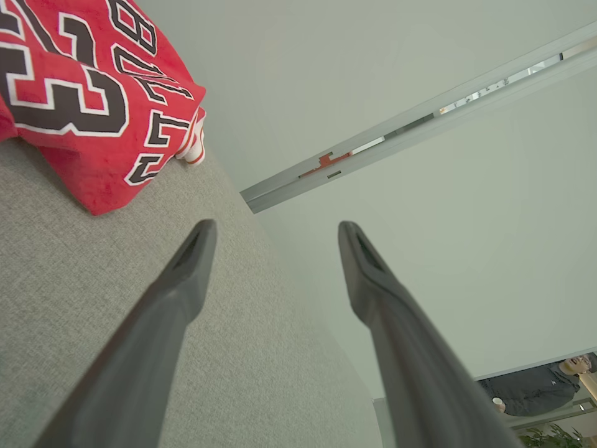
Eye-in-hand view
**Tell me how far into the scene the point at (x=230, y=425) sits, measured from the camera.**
24.7 cm.

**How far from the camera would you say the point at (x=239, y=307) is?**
32.5 cm.

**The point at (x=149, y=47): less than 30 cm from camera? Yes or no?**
Yes.

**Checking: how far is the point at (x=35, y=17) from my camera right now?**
14.2 cm.

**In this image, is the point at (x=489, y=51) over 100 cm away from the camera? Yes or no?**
No.

